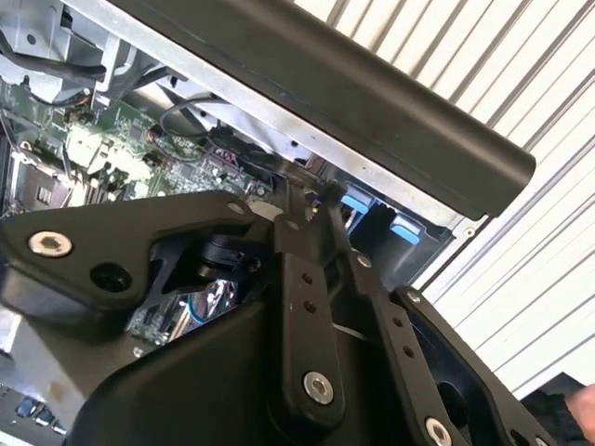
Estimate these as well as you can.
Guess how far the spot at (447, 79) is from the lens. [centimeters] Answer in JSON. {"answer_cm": 30.2}
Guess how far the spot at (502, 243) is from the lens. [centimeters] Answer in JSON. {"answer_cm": 35.8}
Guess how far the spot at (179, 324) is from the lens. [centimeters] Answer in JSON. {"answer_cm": 44.5}
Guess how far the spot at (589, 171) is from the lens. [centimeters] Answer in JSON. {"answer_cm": 31.2}
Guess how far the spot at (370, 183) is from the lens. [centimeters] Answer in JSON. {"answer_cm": 17.7}
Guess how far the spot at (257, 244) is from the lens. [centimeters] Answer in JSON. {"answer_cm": 11.6}
